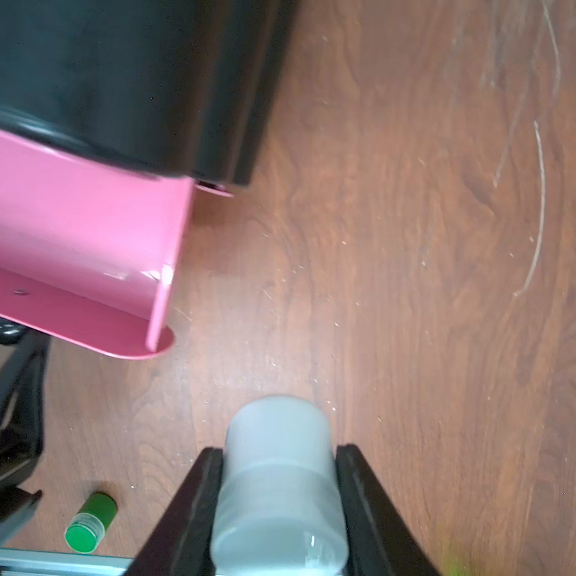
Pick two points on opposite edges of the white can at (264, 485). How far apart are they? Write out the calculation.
Actual size ≈ 2.7 cm
Edges: (221, 485), (337, 485)
Apparent size = 337 − 221 = 116 px
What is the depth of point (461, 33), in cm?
21.2
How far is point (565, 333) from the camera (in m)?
0.25
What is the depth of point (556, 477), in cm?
27.8
